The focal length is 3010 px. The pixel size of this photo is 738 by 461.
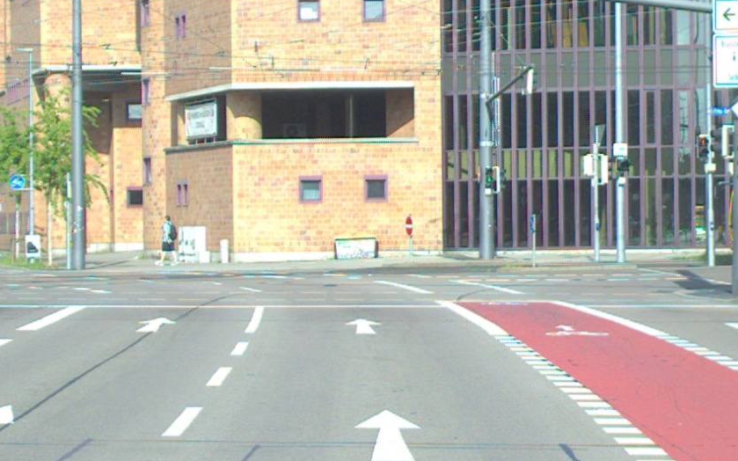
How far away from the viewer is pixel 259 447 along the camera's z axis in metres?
19.8

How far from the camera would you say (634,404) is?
80.9 feet

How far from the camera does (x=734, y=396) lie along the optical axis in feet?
85.1

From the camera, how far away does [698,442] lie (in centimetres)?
2033

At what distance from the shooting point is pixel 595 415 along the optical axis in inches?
910

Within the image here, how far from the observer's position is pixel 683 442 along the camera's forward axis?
2027 cm
